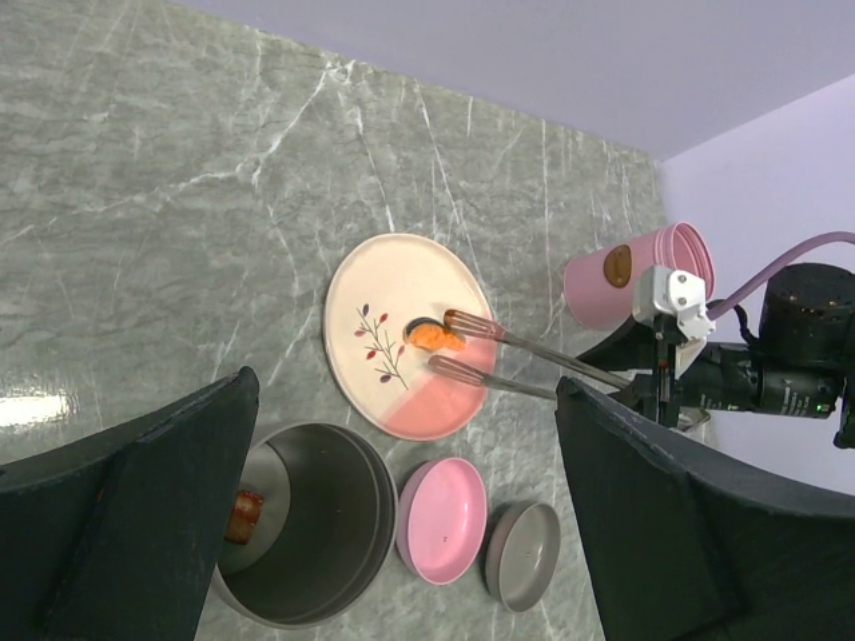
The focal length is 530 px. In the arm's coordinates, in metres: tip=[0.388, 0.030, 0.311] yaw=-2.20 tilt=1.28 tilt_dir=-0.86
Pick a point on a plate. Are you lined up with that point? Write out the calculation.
Plate: at (398, 279)
Where the gripper would land if lowered straight down: (169, 448)
Error right in the image ≈ 0.187 m
Error up in the image ≈ 0.178 m
Image right, in the arm's axes = (cos(yaw), sin(yaw)) = (cos(-2.20), sin(-2.20)) = (-0.589, -0.808)
Image up, in the arm's axes = (-sin(yaw), cos(yaw)) = (0.808, -0.589)
Move = error right × image right + error up × image up = 0.187 × (-0.589, -0.808) + 0.178 × (0.808, -0.589) = (0.034, -0.256) m
New position = tip + move = (0.388, 0.030) + (0.034, -0.256) = (0.422, -0.226) m
Distance to move = √(0.034² + (-0.256)²) = 0.258 m
Lined up (within 0.02 m)? 0.258 ≥ 0.02, so no
